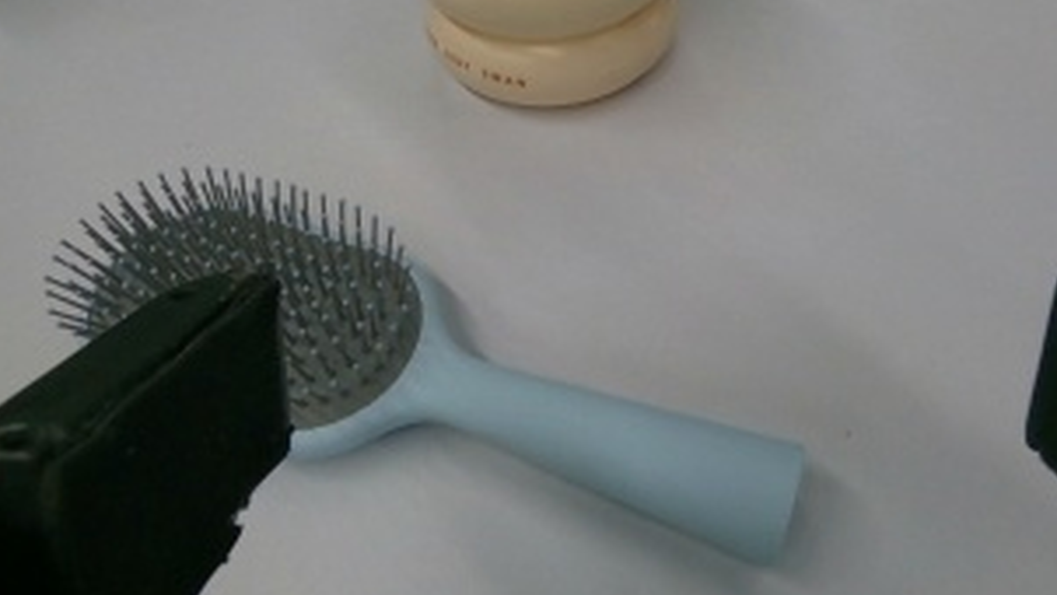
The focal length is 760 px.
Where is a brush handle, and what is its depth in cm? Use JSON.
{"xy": [687, 467], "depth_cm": 18.6}
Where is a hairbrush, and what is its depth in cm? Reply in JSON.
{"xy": [383, 376], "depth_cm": 21.1}
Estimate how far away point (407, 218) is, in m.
0.271
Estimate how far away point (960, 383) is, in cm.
22.4
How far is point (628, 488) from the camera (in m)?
0.191
